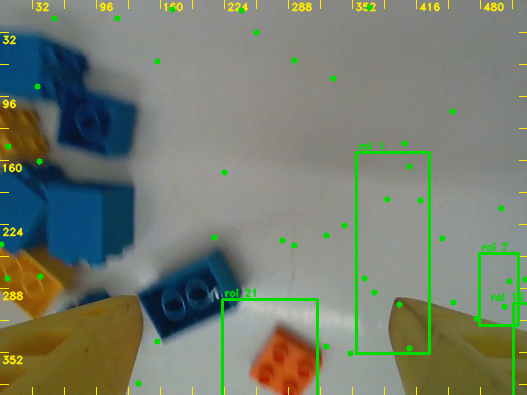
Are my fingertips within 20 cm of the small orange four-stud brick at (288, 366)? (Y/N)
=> Y
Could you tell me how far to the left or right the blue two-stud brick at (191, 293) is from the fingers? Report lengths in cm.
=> For the blue two-stud brick at (191, 293): 4.0 cm to the left.
